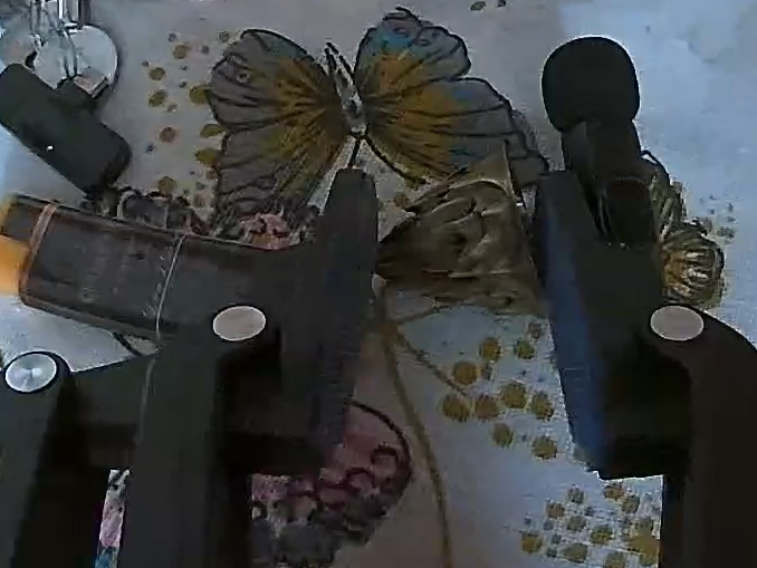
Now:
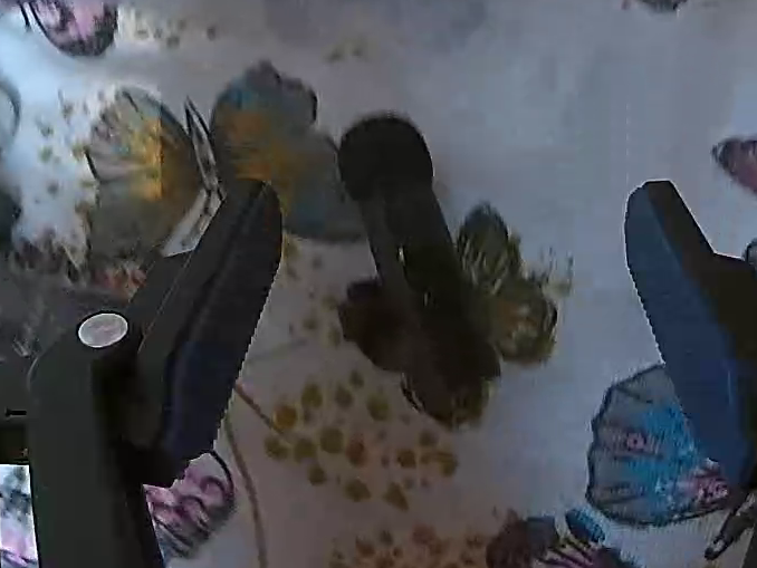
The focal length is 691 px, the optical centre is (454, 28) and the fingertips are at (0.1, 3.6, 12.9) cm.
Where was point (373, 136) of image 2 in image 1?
[586, 54]
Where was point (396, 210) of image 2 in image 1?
[605, 142]
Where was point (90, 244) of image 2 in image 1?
[219, 195]
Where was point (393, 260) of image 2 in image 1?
[584, 203]
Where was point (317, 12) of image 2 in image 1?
out of view
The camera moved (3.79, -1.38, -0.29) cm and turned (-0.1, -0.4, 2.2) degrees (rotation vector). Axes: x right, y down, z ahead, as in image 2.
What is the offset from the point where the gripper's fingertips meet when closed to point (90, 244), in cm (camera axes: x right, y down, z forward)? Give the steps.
Match in image 1: (219, 195)
Lens distortion: too large to triangulate
Depth by eye ≈ 13.9 cm
Right of the camera ≈ -8.4 cm
Down from the camera ≈ 5.0 cm
From the fingertips = (right, down, depth) - fingertips = (-8.4, 5.0, 13.9) - (0.1, 3.6, 12.9) = (-8.5, 1.4, 1.0) cm
Would closing now pinch that exact spot? no
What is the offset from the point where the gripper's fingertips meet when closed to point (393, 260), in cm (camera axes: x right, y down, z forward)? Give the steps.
Match in image 1: (584, 203)
Lens distortion: small
With the camera's turn undone = (584, 203) rotated by (0.1, 0.4, -2.2) degrees = (596, 197)
Parallax in x = 596 - 393 = 203 px
Pixels from centre = 596 - 454 = 142 px
Depth = (focal length · move right - pixels from centre · move ahead) / parallax = (691 · 3.79 - 142 · (-0.29)) / 203 = (2618.89 - (-41.18)) / 203 = 2660.07 / 203 = 13.1 cm
Right of the camera ≈ -1.2 cm
Down from the camera ≈ 4.6 cm
From the fingertips = (right, down, depth) - fingertips = (-1.2, 4.6, 13.1) - (0.1, 3.6, 12.9) = (-1.3, 1.0, 0.2) cm
Would closing now pinch that exact spot? yes
